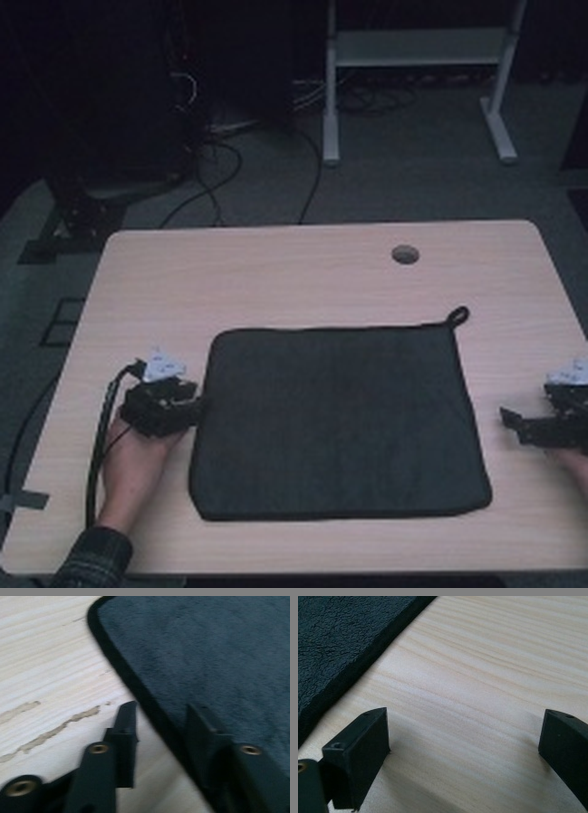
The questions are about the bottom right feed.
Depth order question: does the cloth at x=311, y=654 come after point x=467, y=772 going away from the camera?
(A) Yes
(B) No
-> (A) Yes
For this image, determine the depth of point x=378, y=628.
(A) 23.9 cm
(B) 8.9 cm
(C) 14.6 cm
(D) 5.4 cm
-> (C) 14.6 cm
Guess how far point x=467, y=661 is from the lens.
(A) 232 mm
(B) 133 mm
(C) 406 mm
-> (B) 133 mm
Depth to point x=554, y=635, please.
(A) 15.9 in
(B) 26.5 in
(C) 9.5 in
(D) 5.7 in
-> (D) 5.7 in
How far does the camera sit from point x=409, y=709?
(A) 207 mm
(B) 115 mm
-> (B) 115 mm
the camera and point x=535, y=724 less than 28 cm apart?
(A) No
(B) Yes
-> (B) Yes
